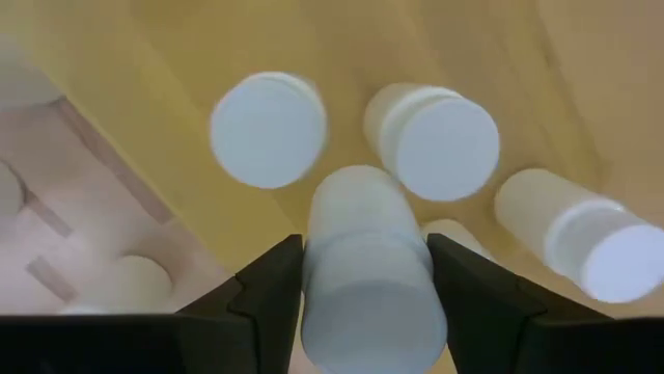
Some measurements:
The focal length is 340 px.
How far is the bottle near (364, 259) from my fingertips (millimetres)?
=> 26
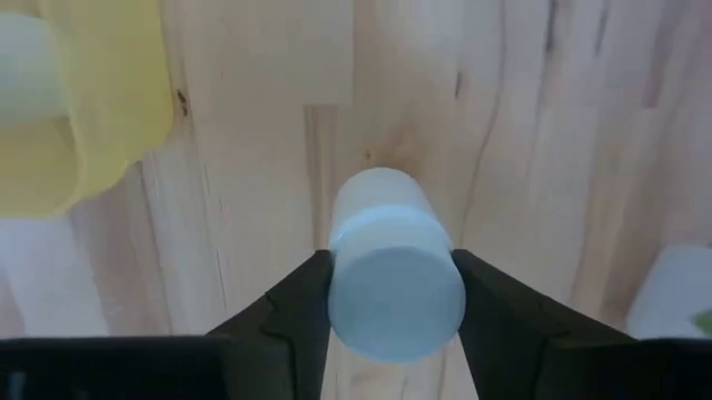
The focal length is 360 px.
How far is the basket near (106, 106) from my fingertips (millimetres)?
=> 95
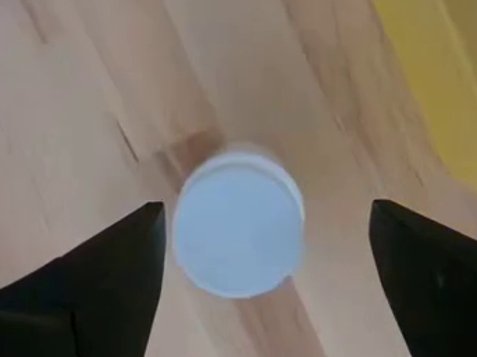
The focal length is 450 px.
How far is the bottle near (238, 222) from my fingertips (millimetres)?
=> 13
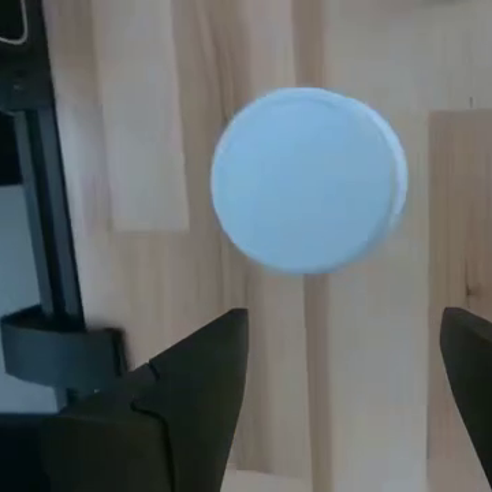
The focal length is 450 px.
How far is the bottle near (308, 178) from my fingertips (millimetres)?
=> 43
